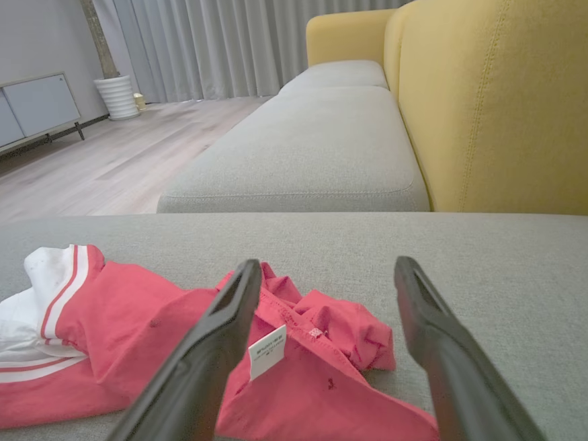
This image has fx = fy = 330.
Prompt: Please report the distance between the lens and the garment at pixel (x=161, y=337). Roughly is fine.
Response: ~22 cm

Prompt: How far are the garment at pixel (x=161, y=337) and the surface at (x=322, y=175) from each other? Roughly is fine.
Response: ~48 cm

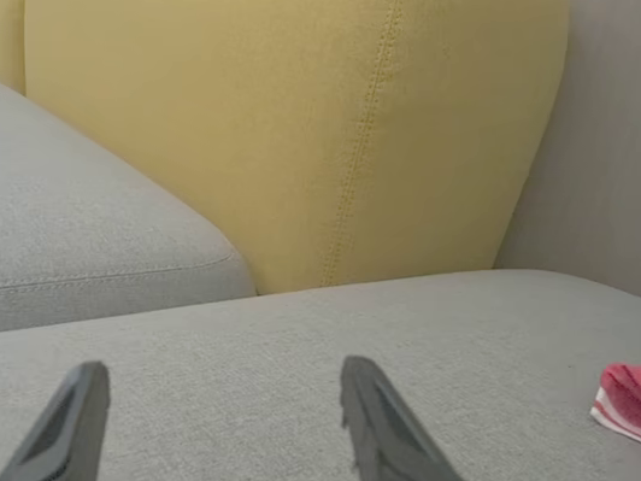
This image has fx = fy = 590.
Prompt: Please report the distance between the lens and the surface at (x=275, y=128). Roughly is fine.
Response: ~65 cm

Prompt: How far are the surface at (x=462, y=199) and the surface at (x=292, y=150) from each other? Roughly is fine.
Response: ~19 cm

